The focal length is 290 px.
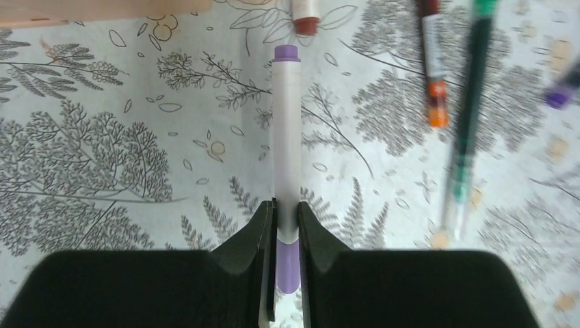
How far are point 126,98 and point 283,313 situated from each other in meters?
0.164

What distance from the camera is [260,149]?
6.45 inches

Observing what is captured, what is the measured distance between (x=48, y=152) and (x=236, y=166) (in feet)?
0.317

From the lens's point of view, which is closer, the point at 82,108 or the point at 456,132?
the point at 82,108

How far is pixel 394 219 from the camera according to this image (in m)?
0.188

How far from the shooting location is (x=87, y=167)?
0.511 feet

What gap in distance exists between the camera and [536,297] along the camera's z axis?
0.223 metres

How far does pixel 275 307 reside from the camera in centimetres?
19.7

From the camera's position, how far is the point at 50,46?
5.40 inches

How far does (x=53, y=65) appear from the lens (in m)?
0.139

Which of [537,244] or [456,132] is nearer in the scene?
[456,132]

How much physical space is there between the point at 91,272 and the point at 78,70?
0.148 meters

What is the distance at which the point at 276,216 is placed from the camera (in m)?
0.130

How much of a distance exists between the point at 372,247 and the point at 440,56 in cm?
12.0

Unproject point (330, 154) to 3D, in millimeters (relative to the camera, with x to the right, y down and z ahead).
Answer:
(23, -7, 170)

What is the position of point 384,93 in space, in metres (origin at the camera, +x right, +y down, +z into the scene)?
(0.051, -0.041, 0.162)

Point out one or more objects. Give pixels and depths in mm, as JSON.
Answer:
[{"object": "green pen", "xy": [468, 116], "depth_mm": 167}, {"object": "purple-tipped pen", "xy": [564, 92], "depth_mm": 170}, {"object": "red pen", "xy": [431, 61], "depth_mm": 152}, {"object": "white marker", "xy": [287, 137], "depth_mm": 132}]

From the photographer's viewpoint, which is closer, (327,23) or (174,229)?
(327,23)
